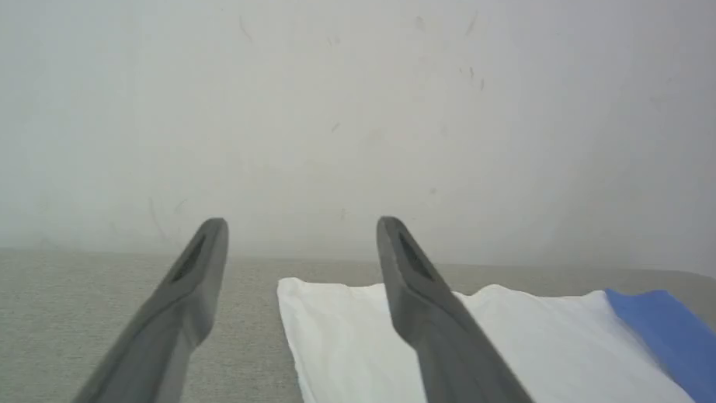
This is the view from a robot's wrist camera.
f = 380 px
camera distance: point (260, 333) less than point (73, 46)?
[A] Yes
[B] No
A

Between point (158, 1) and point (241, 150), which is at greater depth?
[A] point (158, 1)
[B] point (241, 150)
B

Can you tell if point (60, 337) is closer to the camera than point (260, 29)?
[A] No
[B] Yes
B

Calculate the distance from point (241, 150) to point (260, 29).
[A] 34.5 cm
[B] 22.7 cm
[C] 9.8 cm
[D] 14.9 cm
D

